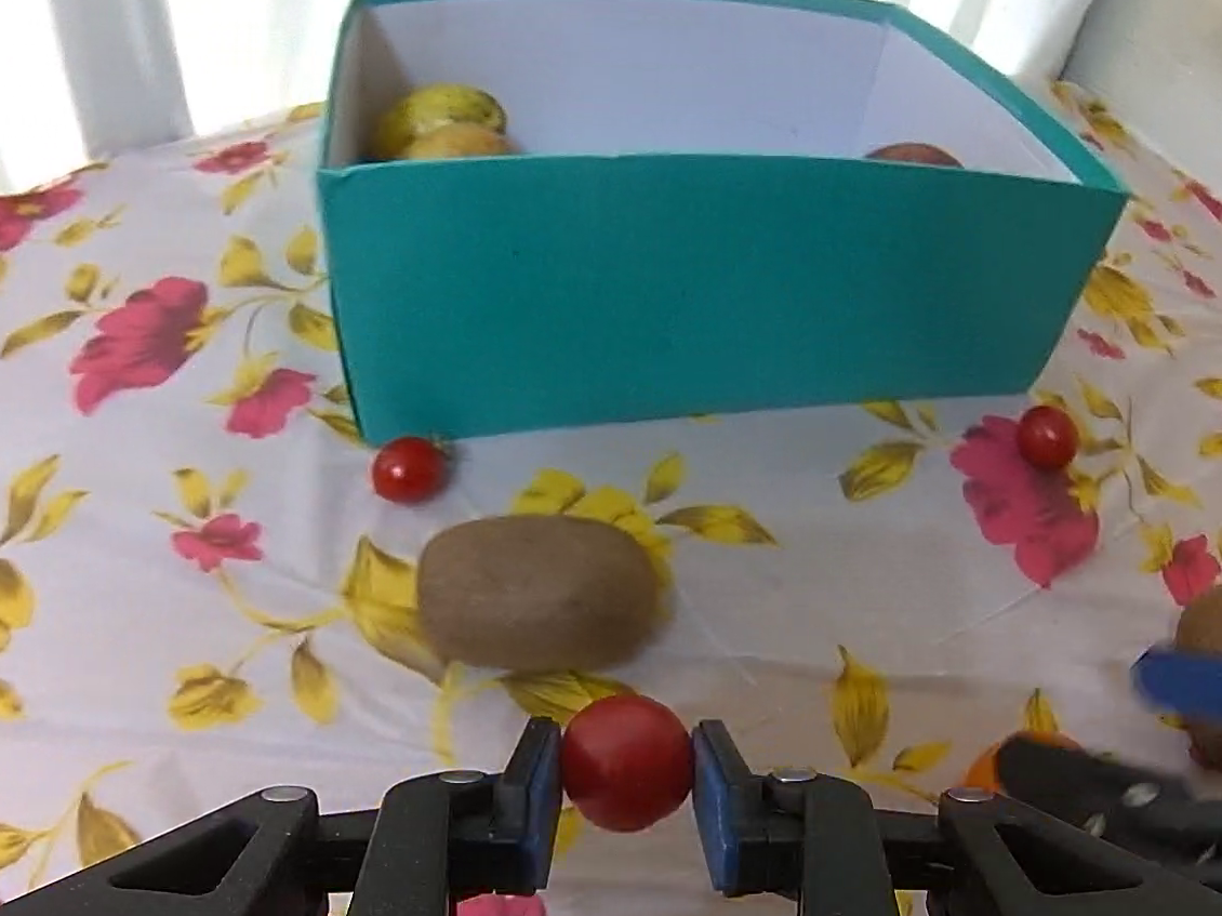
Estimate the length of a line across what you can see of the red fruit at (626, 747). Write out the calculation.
True size ≈ 2.3 cm
Endpoints: (626, 693), (626, 831)
Size in the image = 831 - 693 = 138 px
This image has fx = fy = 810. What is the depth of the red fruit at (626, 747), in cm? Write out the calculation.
Distance = focal length × true size / size in the image = 810 × 2.3 / 138 = 13.5 cm
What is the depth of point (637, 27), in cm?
35.0
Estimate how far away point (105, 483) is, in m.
0.254
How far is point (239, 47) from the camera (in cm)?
37.3
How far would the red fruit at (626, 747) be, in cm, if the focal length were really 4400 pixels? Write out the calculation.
Distance = focal length × true size / size in the image = 4400 × 2.3 / 138 = 73.3 cm
